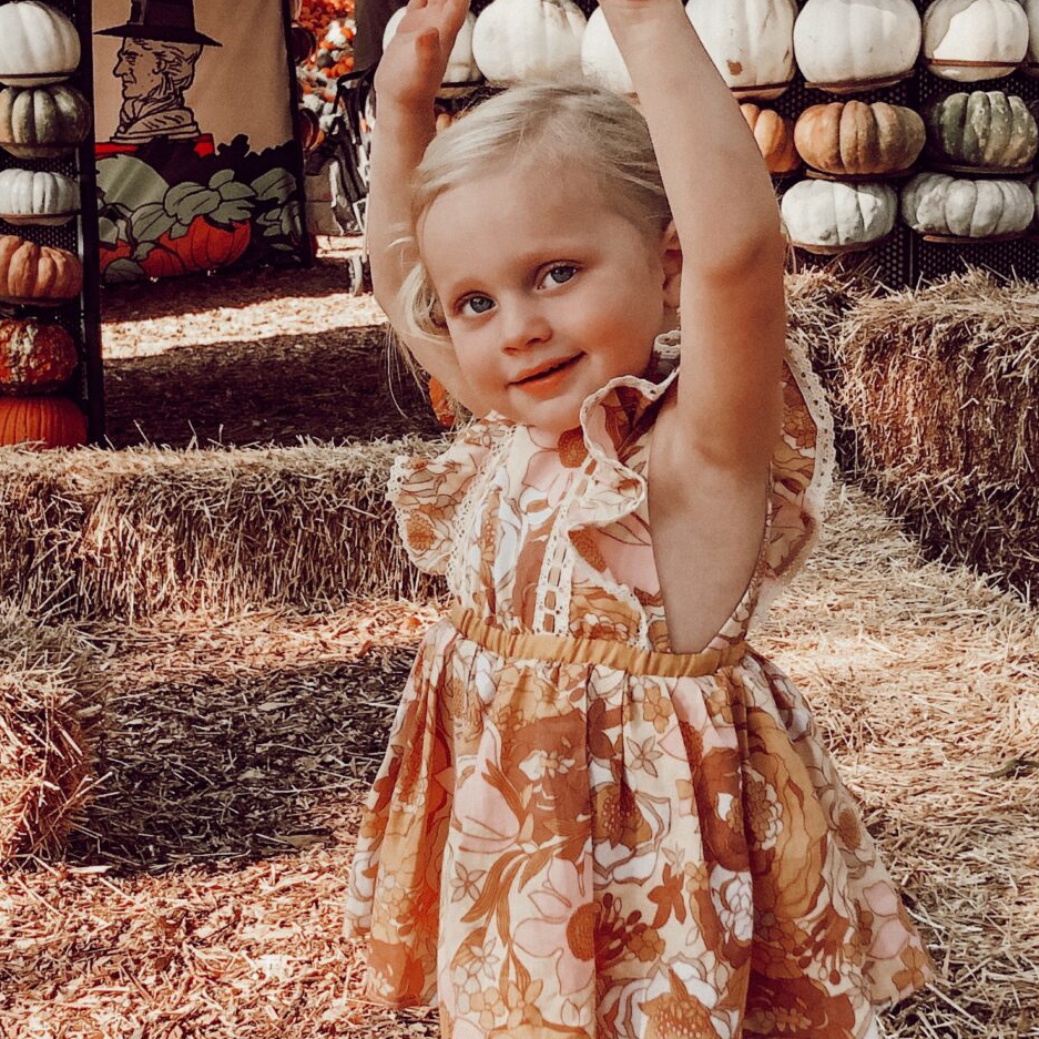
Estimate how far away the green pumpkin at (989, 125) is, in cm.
584.8
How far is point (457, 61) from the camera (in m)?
6.15
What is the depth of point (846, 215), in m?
5.92
